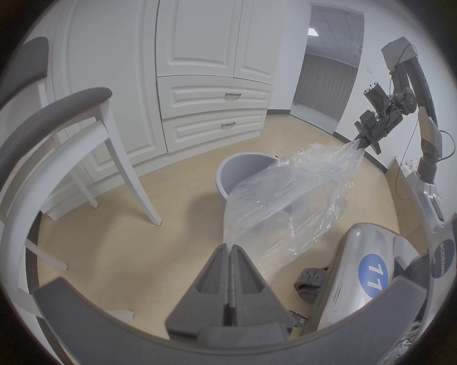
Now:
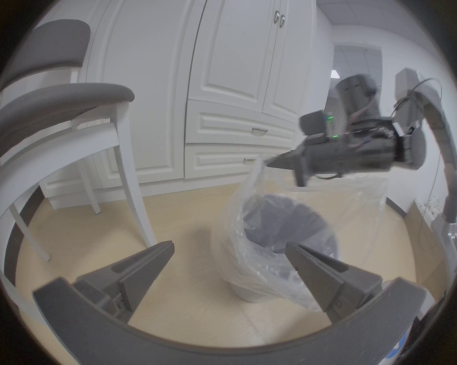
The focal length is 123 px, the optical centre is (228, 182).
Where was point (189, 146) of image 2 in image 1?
[167, 122]
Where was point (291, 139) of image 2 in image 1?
[266, 99]
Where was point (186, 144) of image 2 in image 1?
[163, 120]
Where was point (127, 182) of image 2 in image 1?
[123, 166]
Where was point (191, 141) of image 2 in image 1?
[168, 116]
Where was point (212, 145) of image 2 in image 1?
[189, 116]
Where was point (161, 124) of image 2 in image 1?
[136, 107]
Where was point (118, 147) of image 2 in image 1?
[108, 139]
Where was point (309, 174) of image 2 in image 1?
moved
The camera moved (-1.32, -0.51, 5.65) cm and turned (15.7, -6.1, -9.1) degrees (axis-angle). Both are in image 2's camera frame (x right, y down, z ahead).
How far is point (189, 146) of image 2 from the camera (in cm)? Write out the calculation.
Match in image 1: (167, 122)
Lens distortion: too large to triangulate
Depth by eye ≈ 52.7 cm
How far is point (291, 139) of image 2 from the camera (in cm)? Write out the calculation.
Match in image 1: (266, 99)
Lens distortion: too large to triangulate
Depth by eye ≈ 81.5 cm
